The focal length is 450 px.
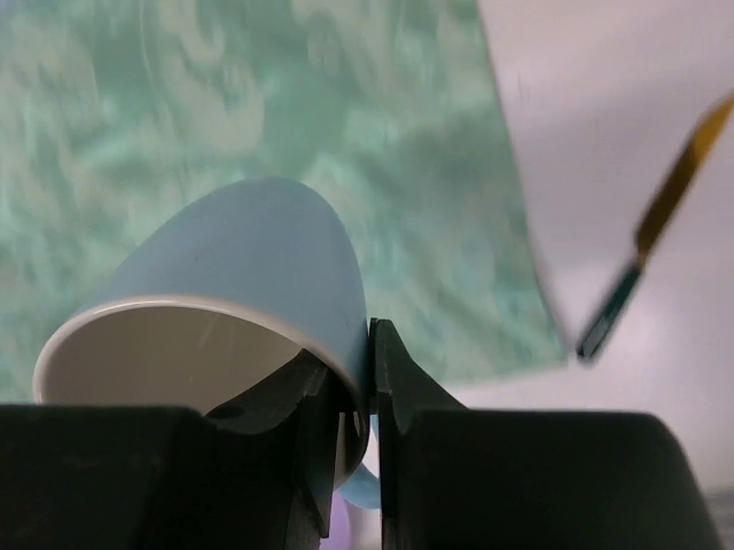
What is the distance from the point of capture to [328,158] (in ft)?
1.086

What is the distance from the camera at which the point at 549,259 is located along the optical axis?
32.2 cm

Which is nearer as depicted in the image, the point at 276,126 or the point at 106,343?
the point at 106,343

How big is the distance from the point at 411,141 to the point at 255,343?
0.688 ft

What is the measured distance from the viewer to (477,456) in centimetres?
3.2

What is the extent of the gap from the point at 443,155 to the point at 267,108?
133mm

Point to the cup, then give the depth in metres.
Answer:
(231, 288), 0.101 metres

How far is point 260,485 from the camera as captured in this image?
0.055 m

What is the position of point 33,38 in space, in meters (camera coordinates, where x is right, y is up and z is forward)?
(-0.268, 0.183, 0.348)

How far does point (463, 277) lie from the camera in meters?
0.335

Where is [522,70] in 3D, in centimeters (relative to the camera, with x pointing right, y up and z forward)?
(9.5, 13.3, 29.4)

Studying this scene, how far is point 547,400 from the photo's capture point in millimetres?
352

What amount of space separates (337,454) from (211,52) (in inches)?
12.36

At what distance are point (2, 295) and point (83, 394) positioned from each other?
1.352ft

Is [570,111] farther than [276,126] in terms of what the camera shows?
No

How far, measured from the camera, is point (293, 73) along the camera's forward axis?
1.051ft

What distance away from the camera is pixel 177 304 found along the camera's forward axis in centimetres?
9.5

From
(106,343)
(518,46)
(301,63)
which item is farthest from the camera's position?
(301,63)
